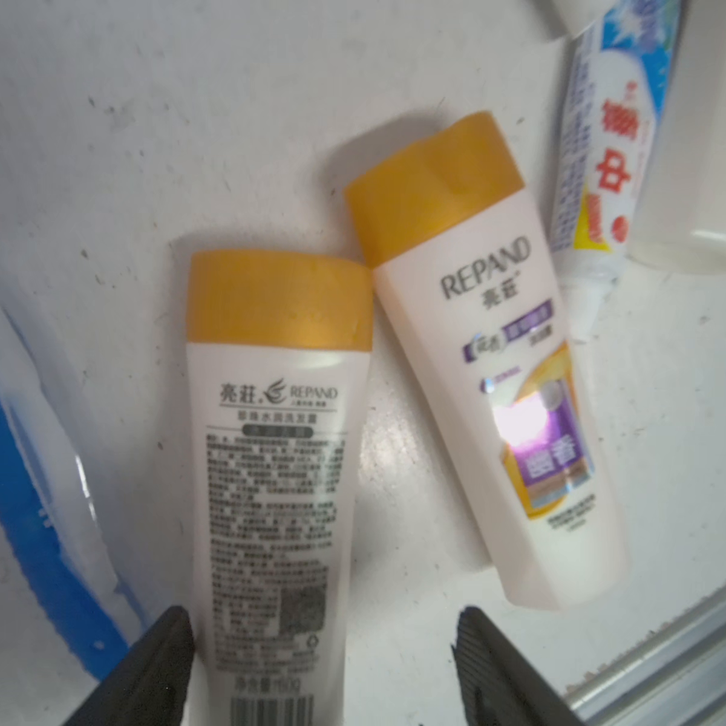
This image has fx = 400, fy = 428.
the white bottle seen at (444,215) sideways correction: right 3 centimeters
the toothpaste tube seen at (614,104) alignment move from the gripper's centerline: right 8 centimeters, then up 10 centimeters
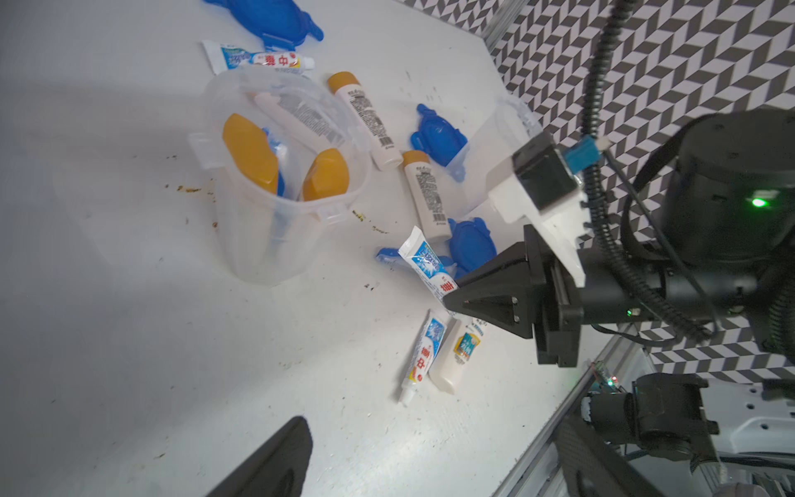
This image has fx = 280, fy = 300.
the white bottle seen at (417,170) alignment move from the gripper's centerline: left 0 centimeters, then up 3 centimeters
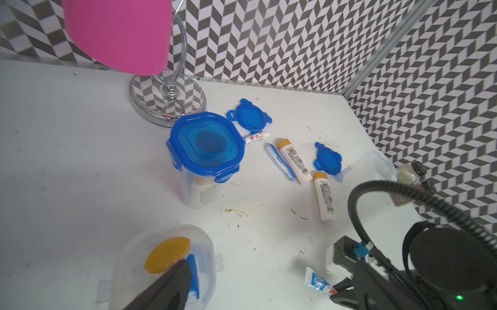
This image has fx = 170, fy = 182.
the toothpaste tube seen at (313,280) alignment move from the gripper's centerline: right 8 centimeters, then down 21 centimeters
